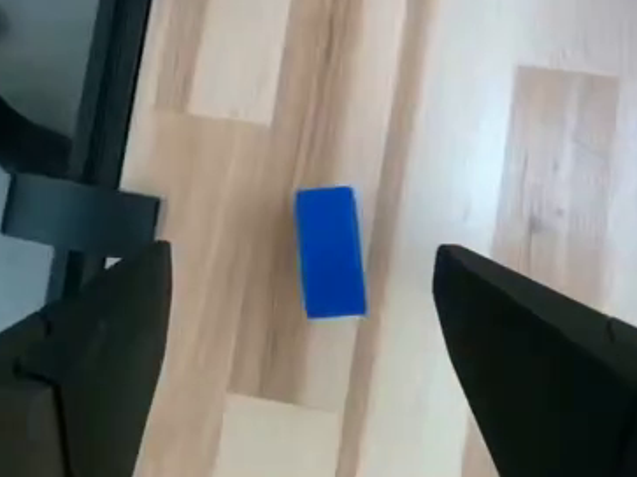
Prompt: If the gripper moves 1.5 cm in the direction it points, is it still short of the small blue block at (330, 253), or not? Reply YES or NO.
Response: YES.

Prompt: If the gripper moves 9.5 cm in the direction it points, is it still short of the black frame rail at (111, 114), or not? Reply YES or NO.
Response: YES.

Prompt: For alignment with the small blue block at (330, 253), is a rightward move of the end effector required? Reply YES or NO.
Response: YES.

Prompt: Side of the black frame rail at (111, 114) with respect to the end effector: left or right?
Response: left

